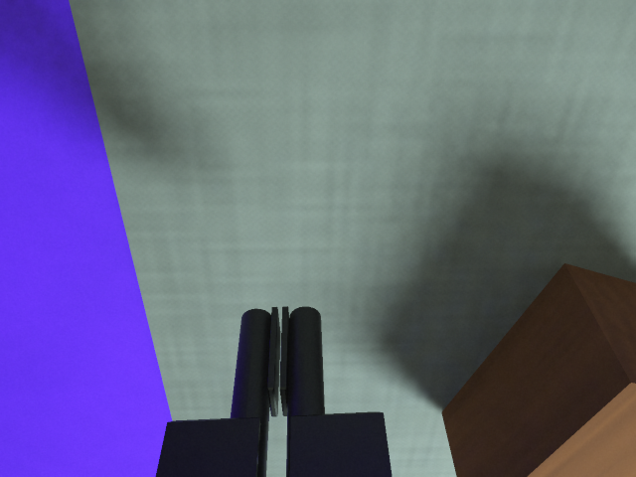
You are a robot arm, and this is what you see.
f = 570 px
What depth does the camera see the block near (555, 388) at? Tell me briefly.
Roughly 15.4 cm.

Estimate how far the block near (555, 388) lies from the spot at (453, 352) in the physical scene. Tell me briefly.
My estimate is 3.8 cm.

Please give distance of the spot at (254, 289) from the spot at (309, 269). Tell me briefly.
Around 1.7 cm, point to point.

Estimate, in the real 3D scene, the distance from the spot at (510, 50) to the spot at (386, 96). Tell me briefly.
My estimate is 2.8 cm.

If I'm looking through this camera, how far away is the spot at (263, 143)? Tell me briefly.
About 13.6 cm.

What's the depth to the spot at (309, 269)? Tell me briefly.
It's roughly 16.2 cm from the lens.

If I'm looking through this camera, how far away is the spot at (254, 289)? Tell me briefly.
The camera is 16.6 cm from the spot at (254, 289).

